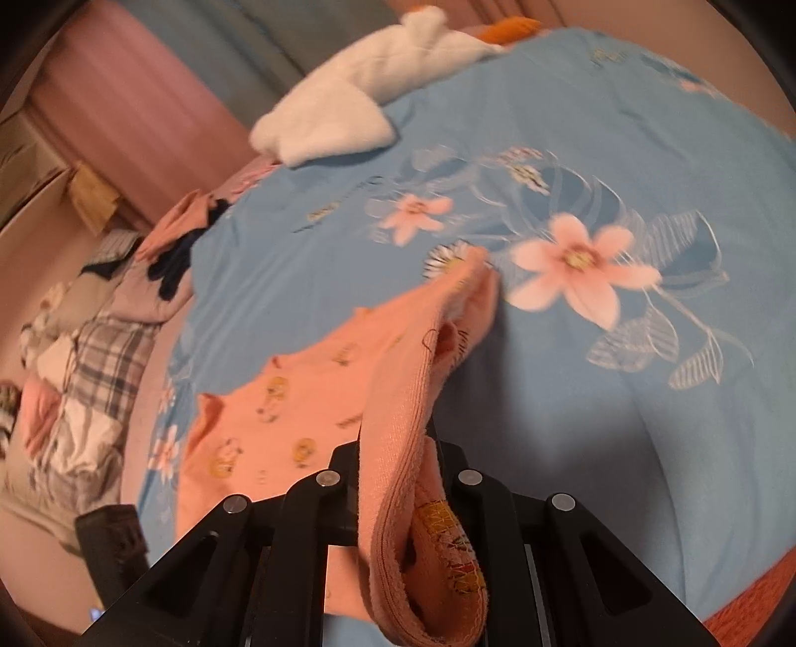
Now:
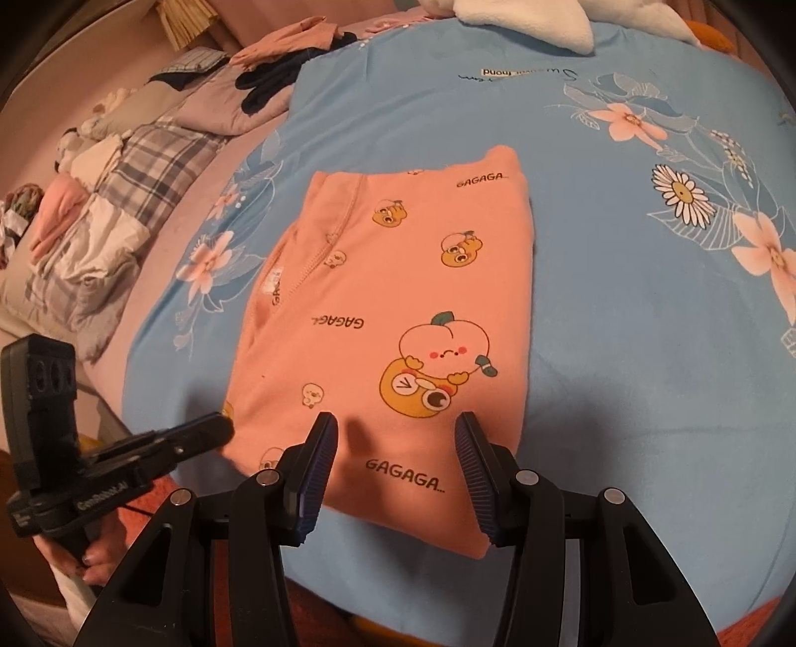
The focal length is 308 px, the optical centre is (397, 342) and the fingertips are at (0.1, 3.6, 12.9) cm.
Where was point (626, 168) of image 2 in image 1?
[404, 271]
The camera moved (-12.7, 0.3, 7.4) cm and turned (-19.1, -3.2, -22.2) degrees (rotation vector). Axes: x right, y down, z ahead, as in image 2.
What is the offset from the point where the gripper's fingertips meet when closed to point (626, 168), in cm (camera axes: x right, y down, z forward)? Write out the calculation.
In image 1: (404, 271)
Lens distortion: too large to triangulate
Estimated depth ≈ 17.1 cm
Right of the camera ≈ 19.0 cm
Down from the camera ≈ -14.3 cm
Offset = (right, down, depth) - fingertips = (19.0, -14.3, 17.1) - (0.1, 3.6, 12.9) = (18.9, -17.9, 4.2) cm
Is that point where the fingertips would close? no
